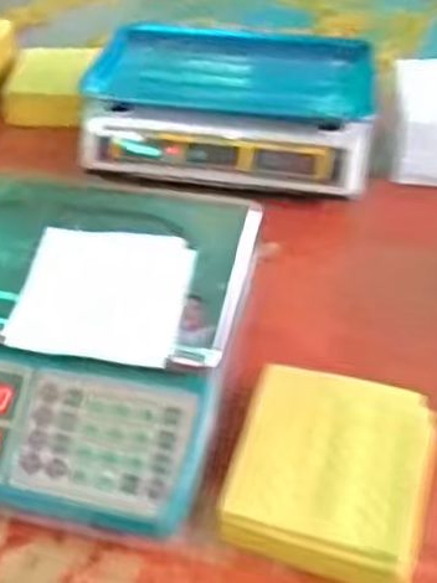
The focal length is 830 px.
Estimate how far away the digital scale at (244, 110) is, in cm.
98.0
